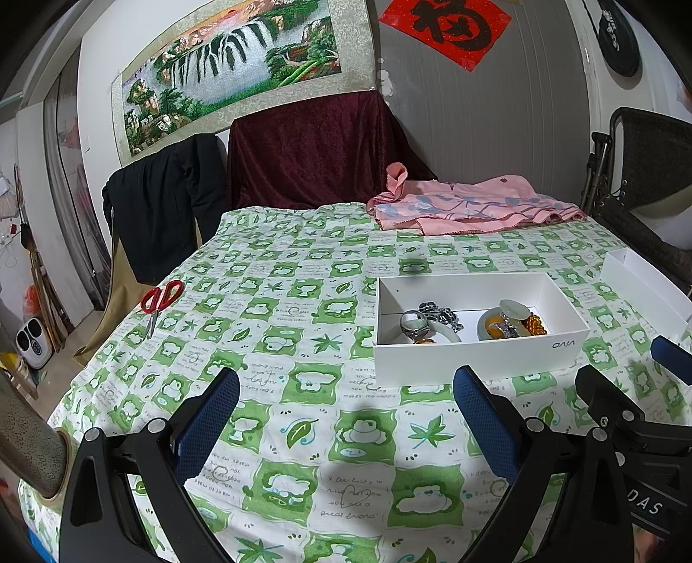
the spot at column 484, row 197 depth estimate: 56.4 centimetres
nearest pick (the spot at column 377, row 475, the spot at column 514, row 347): the spot at column 377, row 475
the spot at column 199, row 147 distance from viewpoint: 68.5 centimetres
